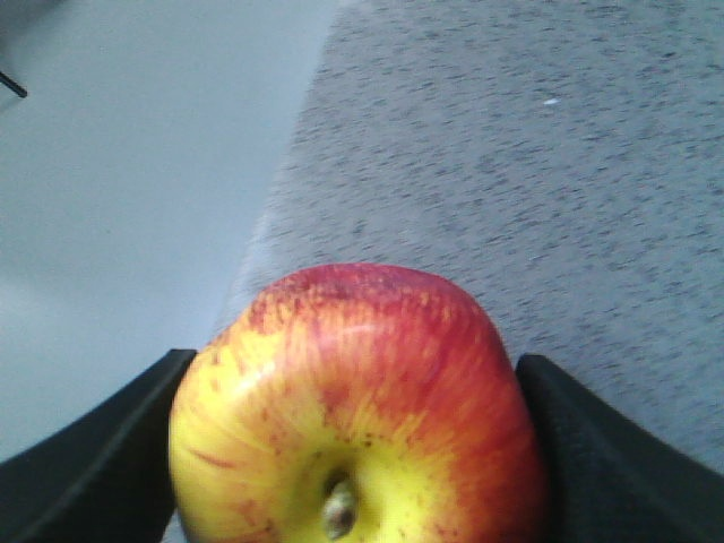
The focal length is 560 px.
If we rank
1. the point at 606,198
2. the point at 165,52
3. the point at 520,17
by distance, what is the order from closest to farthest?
the point at 606,198, the point at 520,17, the point at 165,52

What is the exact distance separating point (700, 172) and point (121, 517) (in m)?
0.30

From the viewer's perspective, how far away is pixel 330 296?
94mm

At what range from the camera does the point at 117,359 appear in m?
1.26

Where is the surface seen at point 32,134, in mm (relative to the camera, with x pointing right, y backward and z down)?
(-774, -1325, -281)

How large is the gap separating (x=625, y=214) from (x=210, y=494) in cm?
25.6

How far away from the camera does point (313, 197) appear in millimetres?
297

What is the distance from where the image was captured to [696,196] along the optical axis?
28.1cm

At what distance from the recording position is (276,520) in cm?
8.5

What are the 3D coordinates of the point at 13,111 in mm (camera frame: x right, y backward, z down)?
(-832, -1346, -339)

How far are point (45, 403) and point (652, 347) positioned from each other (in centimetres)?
135.4

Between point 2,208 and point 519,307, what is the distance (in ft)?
4.43

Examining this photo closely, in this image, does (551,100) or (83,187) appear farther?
(83,187)

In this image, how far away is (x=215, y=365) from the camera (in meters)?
0.09

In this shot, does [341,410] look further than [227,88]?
No

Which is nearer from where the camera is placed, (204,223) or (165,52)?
(204,223)

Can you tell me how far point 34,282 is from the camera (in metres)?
1.23

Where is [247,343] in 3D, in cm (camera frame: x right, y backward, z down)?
(-1.8, -9.0, 1.5)

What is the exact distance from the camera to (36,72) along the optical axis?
53.91 inches

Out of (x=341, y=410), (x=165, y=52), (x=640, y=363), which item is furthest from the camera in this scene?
(x=165, y=52)

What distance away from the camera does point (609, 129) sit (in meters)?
0.29

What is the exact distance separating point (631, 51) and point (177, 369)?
0.30m

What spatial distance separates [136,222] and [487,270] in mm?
1123
